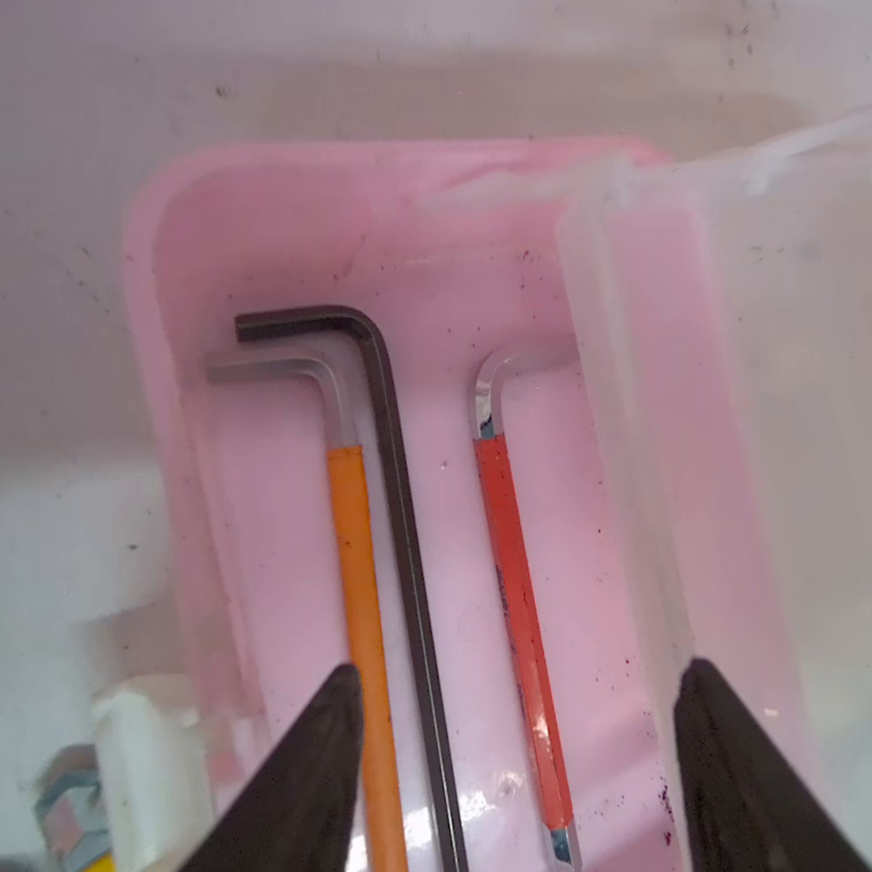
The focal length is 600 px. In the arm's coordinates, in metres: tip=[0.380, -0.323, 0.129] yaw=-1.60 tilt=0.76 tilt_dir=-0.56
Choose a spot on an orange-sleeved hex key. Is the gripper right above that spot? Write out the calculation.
Orange-sleeved hex key: pixel (282, 359)
Where the gripper would land: (361, 592)
Offset right in the image ≈ -0.027 m
Offset up in the image ≈ 0.069 m
Image right, in the arm's axes = (cos(yaw), sin(yaw)) = (cos(-1.60), sin(-1.60)) = (-0.029, -1.000)
Image up, in the arm's axes = (-sin(yaw), cos(yaw)) = (1.000, -0.029)
Move = offset right * image right + offset up * image up = -0.027 * (-0.029, -1.000) + 0.069 * (1.000, -0.029) = (0.070, 0.025) m
Target = tip + move = (0.380, -0.323) + (0.070, 0.025) = (0.450, -0.298) m
Length of the move = sqrt(0.070^2 + 0.025^2) = 0.074 m
Lined up (within 0.02 m)? 0.074 >= 0.02, so no
